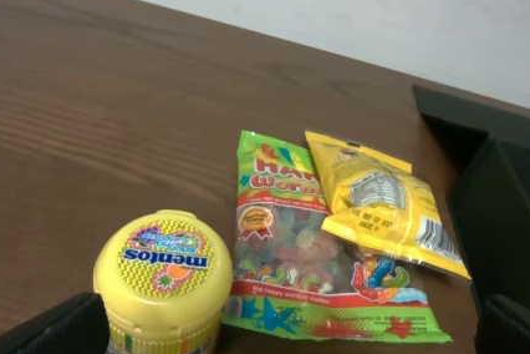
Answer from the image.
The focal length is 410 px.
In this image, how far are the gripper's fingertips from the tub at <163, 292> in mm? Answer in JSON.
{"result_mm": 81}
